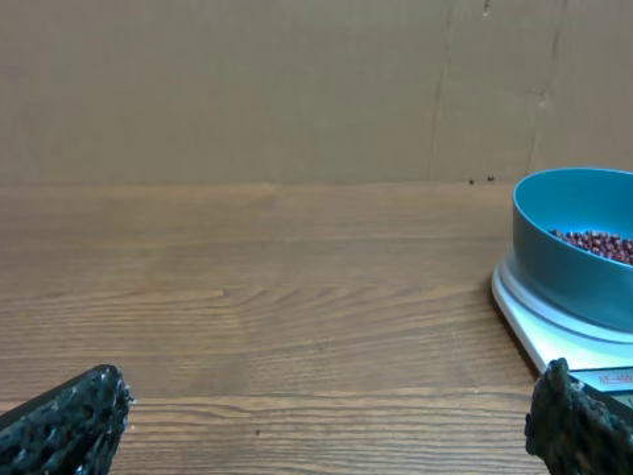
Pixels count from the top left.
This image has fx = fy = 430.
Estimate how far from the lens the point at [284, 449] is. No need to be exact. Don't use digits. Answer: ten inches
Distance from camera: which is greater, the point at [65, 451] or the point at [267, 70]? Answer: the point at [267, 70]
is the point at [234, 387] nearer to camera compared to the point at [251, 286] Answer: yep
